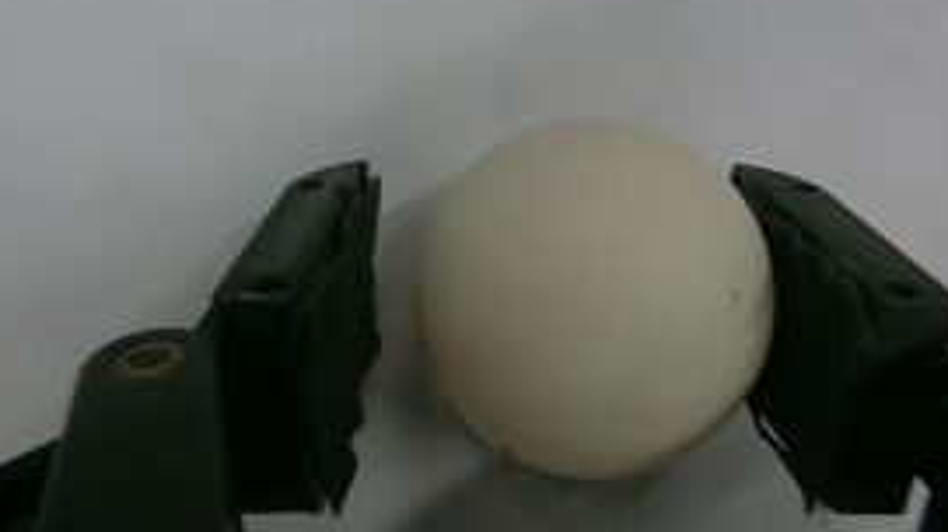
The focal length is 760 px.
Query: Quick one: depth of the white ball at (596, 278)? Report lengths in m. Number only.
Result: 0.075
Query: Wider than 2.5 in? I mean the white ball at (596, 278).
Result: no
